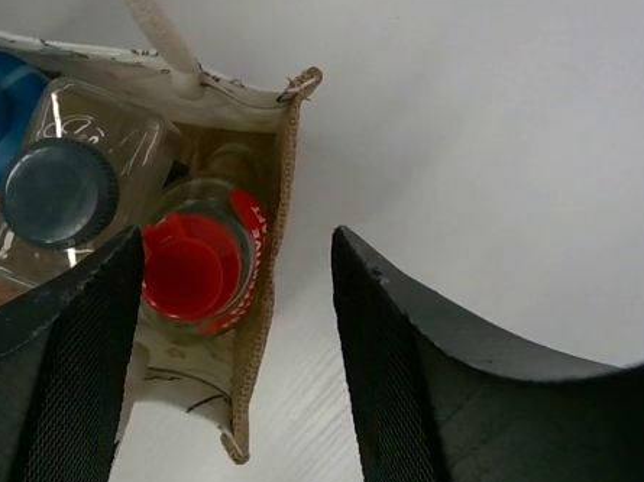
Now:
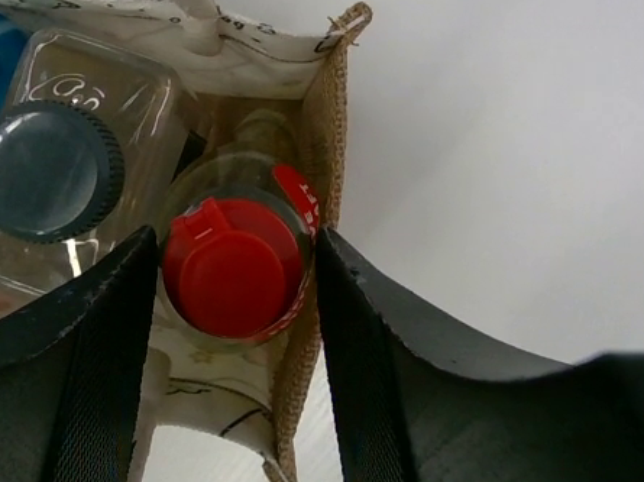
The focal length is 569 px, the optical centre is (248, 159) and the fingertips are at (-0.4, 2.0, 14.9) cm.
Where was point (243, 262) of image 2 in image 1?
[191, 262]
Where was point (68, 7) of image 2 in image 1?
[79, 57]
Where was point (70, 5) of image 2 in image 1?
[80, 55]
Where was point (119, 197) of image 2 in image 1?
[113, 215]
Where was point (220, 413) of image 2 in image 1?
[188, 395]
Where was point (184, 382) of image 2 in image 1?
[160, 371]
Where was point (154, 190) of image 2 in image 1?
[142, 209]
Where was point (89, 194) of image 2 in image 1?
[90, 212]
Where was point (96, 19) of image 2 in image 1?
[100, 65]
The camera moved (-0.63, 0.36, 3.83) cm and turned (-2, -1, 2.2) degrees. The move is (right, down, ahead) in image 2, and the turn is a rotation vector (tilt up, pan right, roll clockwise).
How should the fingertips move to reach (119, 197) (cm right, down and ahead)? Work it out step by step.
Same point in image 1: (113, 215)
Lens distortion: small
Without the rotation = (113, 215) rotated by (2, 1, -2.2) degrees = (126, 200)
Parallax in x = 126 - 119 = 7 px, too small to triangulate
Estimated depth: about 14.6 cm
Right of the camera = (x - centre x) * depth / focal length = (119 - 248) * 14.6 / 569 = -3.3 cm
Down from the camera = (y - centre y) * depth / focal length = (197 - 159) * 14.6 / 569 = 1.0 cm
Offset = (right, down, depth) - fingertips = (-3.3, 1.0, 14.6) - (-0.4, 2.0, 14.9) = (-2.9, -1.0, -0.3) cm
Is that point where the fingertips would close? maybe
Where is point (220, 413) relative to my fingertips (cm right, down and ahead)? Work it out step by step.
Same point in image 1: (188, 395)
Lens distortion: small
Without the rotation = (188, 395) rotated by (2, 1, -2.2) degrees = (207, 374)
Parallax in y = 374 - 413 = -39 px
Pixels from centre = 374 - 159 = 215 px
Depth = (focal length * move down - pixels from centre * move ahead) / parallax = (569 * 0.36 - 215 * 3.83) / (-39) = (204.84 - 823.45) / (-39) = -618.61 / (-39) = 15.9 cm
Right of the camera = (x - centre x) * depth / focal length = (220 - 248) * 15.9 / 569 = -0.8 cm
Down from the camera = (y - centre y) * depth / focal length = (413 - 159) * 15.9 / 569 = 7.1 cm
Offset = (right, down, depth) - fingertips = (-0.8, 7.1, 15.9) - (-0.4, 2.0, 14.9) = (-0.4, 5.1, 1.0) cm
Is that point where the fingertips would close? no
